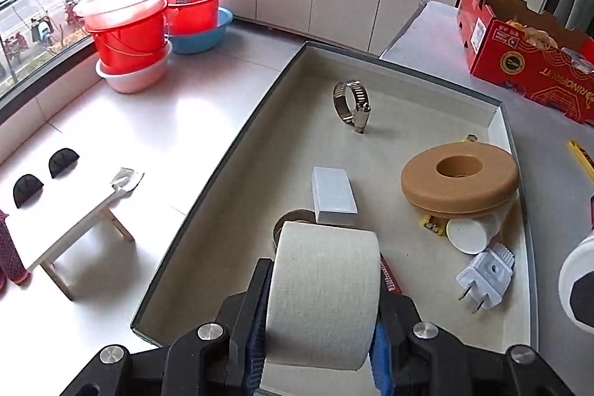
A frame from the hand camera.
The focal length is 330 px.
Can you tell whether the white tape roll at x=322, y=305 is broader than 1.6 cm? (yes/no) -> Yes.
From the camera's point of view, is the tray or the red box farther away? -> The red box.
